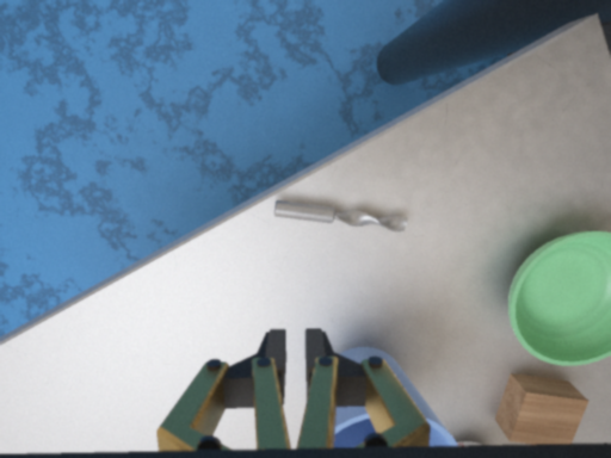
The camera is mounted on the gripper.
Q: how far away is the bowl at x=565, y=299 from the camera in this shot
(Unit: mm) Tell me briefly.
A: 280 millimeters from the camera.
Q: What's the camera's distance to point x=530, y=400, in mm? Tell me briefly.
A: The depth is 280 millimeters.
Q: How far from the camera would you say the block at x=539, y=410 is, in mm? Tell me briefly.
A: Its depth is about 283 millimeters.
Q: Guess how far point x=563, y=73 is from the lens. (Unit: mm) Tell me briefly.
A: The depth is 244 millimeters.
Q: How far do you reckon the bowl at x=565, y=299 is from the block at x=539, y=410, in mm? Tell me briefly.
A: Close to 79 millimeters.
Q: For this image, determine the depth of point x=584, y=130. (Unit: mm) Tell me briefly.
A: Close to 253 millimeters.
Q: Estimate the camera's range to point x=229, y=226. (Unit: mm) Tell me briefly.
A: Point x=229, y=226 sits about 265 millimeters away.
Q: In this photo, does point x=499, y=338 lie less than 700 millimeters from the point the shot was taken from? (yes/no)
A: Yes
